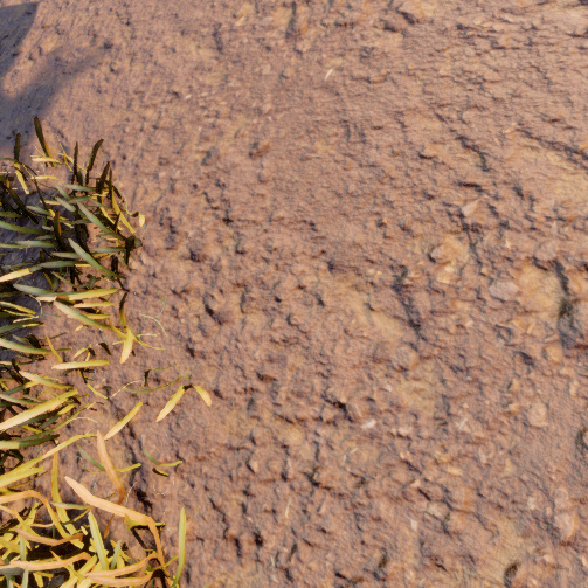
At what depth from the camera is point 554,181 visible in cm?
338

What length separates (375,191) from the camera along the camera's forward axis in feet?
12.8

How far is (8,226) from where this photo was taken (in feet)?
15.8

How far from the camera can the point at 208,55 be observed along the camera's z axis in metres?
5.52

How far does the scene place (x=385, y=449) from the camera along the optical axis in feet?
10.1

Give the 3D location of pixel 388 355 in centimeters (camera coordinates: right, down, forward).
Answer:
(82, 53, 330)

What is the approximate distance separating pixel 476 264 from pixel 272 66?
3832 mm

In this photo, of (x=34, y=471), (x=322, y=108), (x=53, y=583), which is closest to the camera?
(x=53, y=583)

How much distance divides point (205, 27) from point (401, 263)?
517 centimetres

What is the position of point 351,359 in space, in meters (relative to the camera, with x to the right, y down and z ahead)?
(0.51, 0.58, 3.38)

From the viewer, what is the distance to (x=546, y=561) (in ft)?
8.47

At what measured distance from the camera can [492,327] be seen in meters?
3.14

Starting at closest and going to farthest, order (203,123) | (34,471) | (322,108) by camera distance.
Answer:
(34,471) → (322,108) → (203,123)

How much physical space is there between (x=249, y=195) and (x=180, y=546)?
3405 millimetres

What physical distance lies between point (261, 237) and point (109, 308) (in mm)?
2022

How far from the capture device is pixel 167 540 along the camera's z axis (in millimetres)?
3312

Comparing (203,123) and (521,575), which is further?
(203,123)

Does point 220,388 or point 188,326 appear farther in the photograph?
point 188,326

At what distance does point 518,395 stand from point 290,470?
191cm

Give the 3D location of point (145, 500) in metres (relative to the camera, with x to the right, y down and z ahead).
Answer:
(-1.36, 1.88, 3.49)

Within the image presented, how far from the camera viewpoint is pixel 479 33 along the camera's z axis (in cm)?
414

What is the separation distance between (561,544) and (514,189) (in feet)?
9.12

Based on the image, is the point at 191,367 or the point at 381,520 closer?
the point at 381,520
